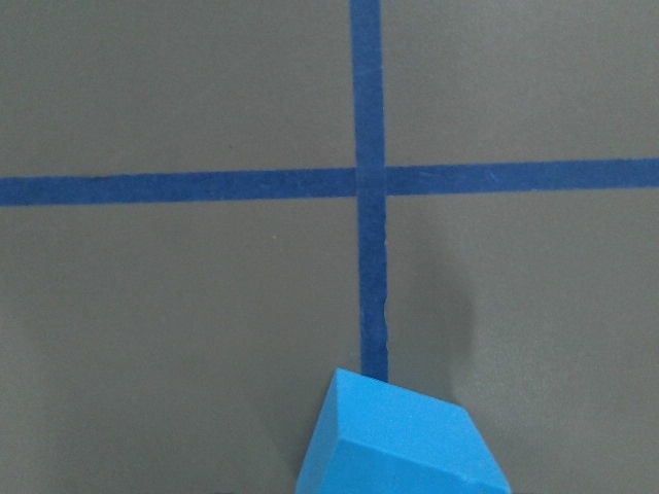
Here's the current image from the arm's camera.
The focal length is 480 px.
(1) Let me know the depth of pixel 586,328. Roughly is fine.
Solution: I'd say 17 centimeters.
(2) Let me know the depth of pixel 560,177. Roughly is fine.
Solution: I'd say 16 centimeters.
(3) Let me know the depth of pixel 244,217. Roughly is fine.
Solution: I'd say 17 centimeters.
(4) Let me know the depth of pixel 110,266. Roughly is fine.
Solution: I'd say 17 centimeters.
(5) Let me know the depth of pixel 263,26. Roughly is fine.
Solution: I'd say 16 centimeters.
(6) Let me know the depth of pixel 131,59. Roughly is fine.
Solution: I'd say 16 centimeters.
